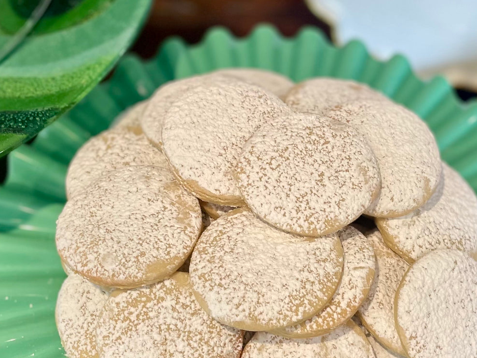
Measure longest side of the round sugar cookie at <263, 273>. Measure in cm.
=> 6.3 cm
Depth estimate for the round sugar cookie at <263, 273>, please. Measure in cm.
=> 26.4 cm
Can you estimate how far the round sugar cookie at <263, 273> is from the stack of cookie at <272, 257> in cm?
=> 0.9 cm
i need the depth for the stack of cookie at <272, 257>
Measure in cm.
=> 26.8 cm
